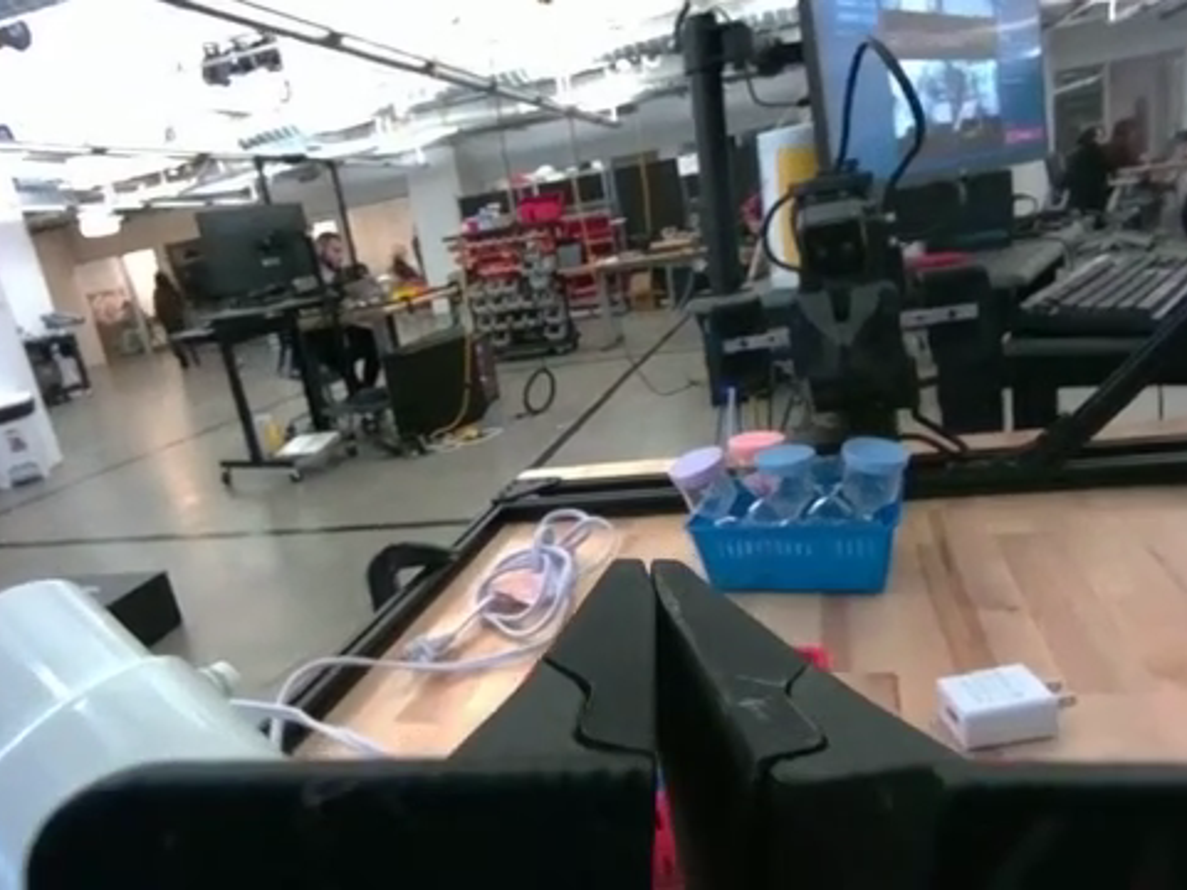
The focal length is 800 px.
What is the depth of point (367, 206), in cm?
523.9
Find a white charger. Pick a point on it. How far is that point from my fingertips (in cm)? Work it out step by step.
Where the fingertips would meet: at (657, 592), depth ≈ 11.0 cm
White charger: at (1002, 705), depth ≈ 39.7 cm
Forward = object depth - fingertip depth = 39.7 - 11.0 = 28.7 cm
Right of the fingertips ≈ 19.9 cm
Down from the fingertips ≈ 10.7 cm
Distance = √(forward² + right² + down²) = √(28.7² + 19.9² + 10.7²) = 36.5 cm
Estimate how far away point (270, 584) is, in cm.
300.5
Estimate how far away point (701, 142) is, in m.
1.167
